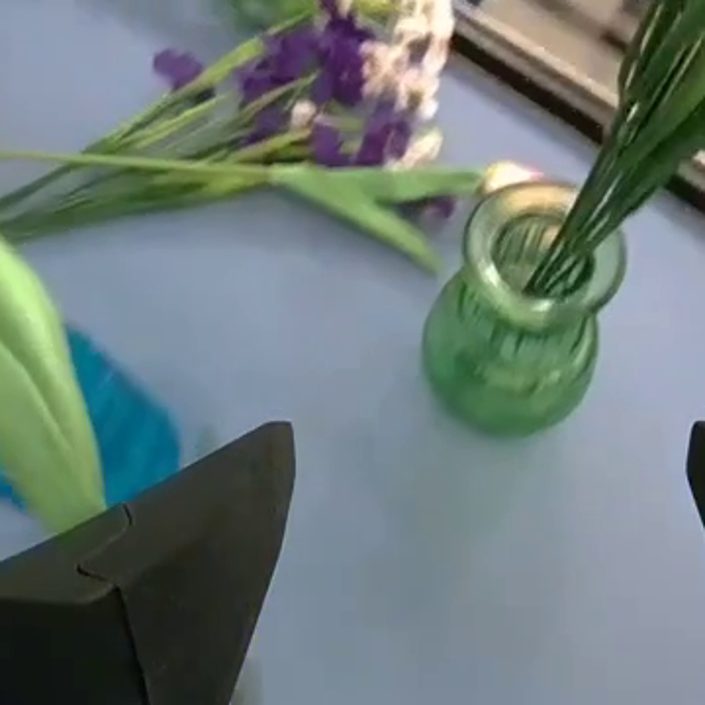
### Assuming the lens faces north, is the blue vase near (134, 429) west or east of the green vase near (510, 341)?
west

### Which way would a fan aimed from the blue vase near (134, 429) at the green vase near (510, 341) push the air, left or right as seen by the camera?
right

